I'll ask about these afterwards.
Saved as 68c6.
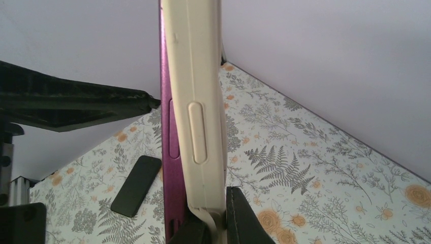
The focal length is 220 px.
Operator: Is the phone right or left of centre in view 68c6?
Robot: left
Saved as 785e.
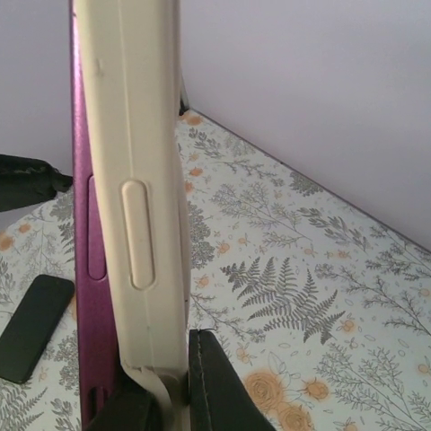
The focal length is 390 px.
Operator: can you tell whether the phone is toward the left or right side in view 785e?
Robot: left
